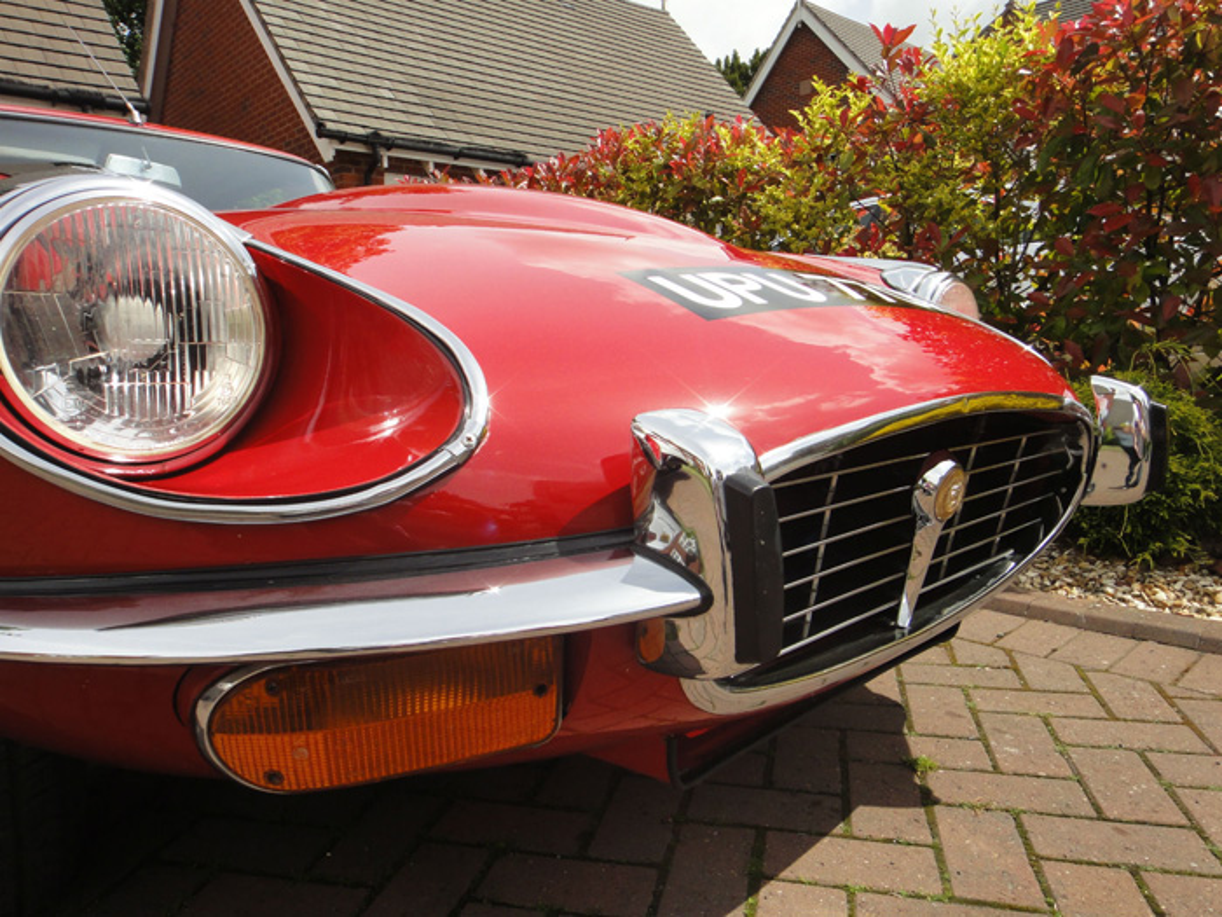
Input: So how far away from us is the paving brick at (852, 863) in this picture?
[A] 0.504 m
[B] 1.033 m
Output: B
Input: Please tell me the depth of the car air intake at (882, 530) as seen from the camera.
[A] 0.977 m
[B] 0.471 m
[C] 0.227 m
[D] 0.110 m
Output: A
